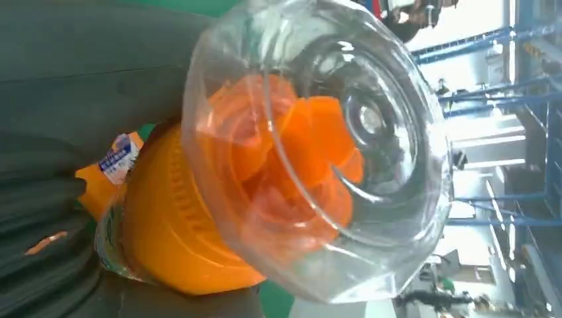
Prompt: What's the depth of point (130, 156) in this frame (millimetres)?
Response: 306 millimetres

